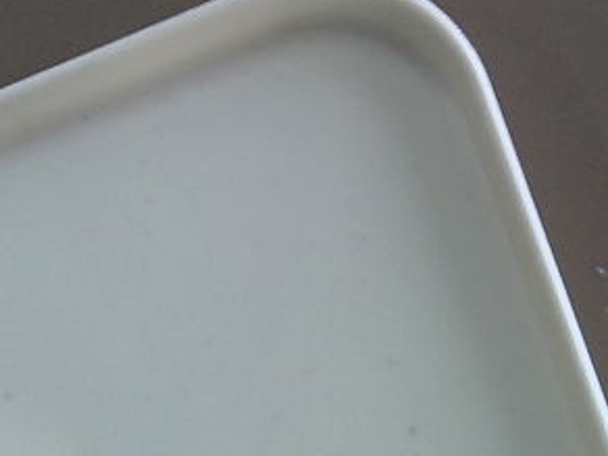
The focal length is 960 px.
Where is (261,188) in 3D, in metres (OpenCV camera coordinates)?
(-0.009, -0.009, 0.206)

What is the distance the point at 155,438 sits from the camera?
0.215 metres

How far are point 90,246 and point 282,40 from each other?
63mm

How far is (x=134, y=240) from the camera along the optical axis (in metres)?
0.213

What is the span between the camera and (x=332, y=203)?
0.668ft

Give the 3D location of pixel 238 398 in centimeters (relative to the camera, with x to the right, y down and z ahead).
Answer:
(-1.4, 3.7, 21.0)

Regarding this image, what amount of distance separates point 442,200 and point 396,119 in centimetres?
1.9

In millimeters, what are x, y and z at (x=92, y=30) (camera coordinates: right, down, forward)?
(-47, -44, 212)

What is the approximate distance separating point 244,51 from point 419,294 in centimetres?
6.3

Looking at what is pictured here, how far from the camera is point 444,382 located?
201mm

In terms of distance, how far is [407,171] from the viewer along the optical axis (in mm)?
200

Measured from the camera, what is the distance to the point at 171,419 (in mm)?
214

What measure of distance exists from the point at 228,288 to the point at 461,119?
0.200 feet

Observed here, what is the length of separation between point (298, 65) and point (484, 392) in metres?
0.078

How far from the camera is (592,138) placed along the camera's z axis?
0.635 feet

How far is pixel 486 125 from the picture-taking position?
0.195 m

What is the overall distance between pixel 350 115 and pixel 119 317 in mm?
68

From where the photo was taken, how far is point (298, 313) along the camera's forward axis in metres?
0.207
